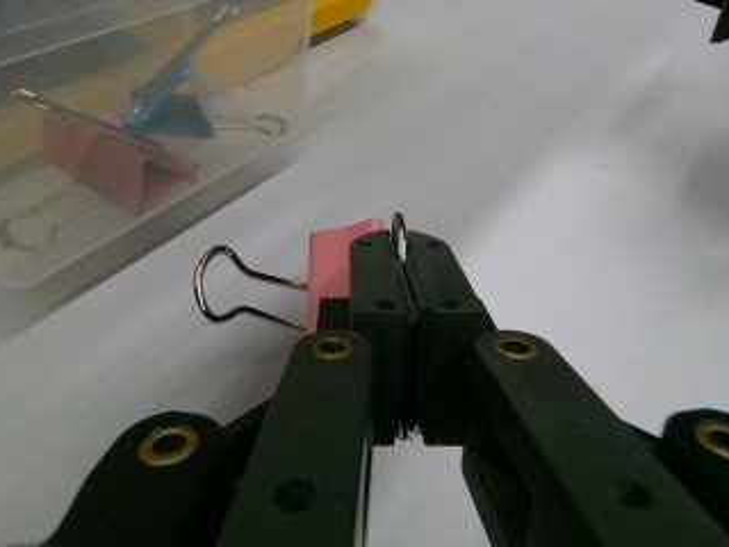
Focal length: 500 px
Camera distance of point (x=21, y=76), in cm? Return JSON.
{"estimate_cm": 10.1}
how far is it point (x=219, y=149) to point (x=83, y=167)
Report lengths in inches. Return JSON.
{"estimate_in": 1.8}
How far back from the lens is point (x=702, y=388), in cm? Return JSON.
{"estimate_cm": 17.3}
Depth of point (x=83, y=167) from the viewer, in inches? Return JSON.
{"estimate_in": 5.0}
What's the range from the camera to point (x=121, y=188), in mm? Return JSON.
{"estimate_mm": 141}
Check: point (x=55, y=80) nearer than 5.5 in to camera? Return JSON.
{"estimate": true}
